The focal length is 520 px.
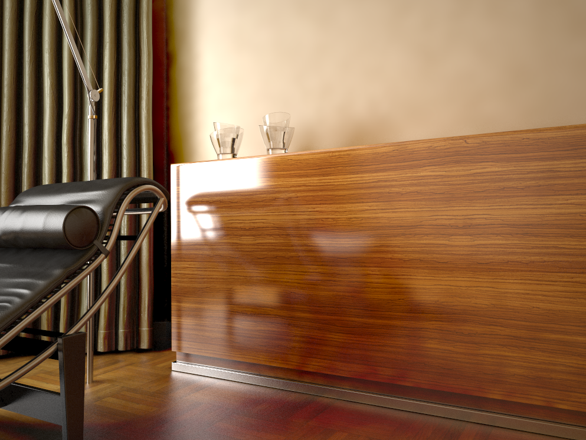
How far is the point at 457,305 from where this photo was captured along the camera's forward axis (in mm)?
1681

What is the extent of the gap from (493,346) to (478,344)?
0.04m

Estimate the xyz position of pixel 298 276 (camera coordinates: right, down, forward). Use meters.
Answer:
(0.02, 0.21, 1.98)

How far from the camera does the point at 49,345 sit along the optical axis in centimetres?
151

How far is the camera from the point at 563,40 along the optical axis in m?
1.88

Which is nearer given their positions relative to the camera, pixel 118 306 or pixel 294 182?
pixel 294 182

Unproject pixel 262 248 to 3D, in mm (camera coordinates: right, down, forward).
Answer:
(-118, 110, 2058)

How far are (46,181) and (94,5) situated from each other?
94 cm

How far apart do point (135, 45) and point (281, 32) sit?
802mm

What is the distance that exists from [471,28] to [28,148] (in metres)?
2.15

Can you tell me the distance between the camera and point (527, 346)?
1.58 m

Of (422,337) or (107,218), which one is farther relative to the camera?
(422,337)

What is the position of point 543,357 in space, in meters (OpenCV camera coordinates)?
(0.73, 0.40, 1.56)

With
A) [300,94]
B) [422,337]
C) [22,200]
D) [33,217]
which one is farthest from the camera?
[300,94]

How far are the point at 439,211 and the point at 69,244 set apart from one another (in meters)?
1.14

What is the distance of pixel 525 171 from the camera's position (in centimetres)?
156

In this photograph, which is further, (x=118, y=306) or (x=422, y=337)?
(x=118, y=306)

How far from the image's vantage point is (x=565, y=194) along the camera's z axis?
1513mm

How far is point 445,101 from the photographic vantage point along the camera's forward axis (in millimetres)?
2115

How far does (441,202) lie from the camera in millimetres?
1698

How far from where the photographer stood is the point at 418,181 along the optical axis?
1.73 metres

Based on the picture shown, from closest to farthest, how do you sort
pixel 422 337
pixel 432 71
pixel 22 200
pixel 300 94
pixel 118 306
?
1. pixel 422 337
2. pixel 22 200
3. pixel 432 71
4. pixel 300 94
5. pixel 118 306

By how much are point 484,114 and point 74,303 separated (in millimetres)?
2124
